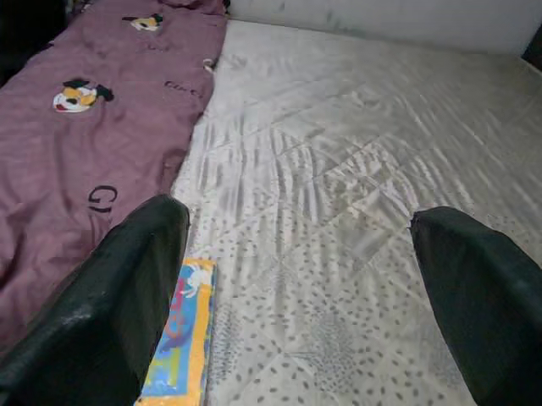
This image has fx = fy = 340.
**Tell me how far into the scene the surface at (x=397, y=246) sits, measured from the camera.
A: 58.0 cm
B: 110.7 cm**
A

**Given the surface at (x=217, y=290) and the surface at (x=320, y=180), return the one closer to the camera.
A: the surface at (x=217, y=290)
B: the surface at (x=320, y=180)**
A

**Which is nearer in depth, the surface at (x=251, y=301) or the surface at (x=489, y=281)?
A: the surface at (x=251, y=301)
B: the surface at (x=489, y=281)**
B

